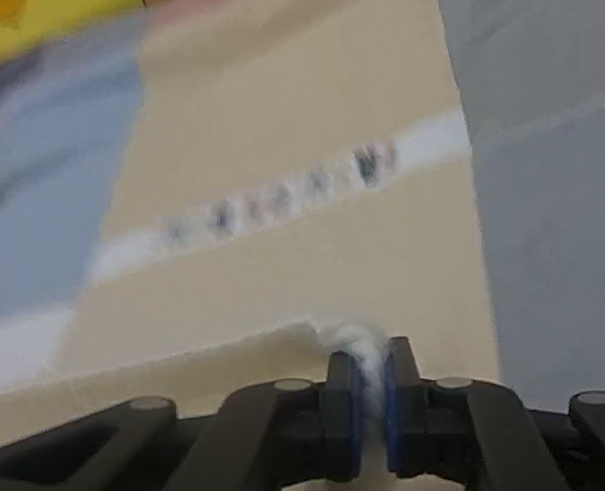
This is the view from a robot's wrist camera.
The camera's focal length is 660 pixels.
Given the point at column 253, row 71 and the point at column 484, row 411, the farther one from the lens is the point at column 253, row 71.
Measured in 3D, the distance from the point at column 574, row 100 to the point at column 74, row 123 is 414 mm.
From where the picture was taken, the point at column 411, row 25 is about 404 mm away.
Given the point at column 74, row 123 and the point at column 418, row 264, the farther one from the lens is the point at column 74, row 123.
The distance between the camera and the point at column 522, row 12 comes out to 358 mm.
